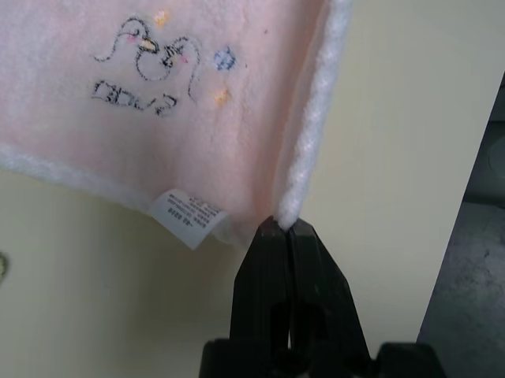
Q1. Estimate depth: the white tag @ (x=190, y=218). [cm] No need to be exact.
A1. Roughly 16 centimetres from the viewpoint.

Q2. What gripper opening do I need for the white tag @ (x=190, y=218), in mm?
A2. Something like 22 millimetres.

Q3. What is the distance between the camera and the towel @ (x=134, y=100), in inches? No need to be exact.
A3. Close to 7 inches.

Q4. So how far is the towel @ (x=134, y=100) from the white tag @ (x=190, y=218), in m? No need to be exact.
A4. Around 0.07 metres.

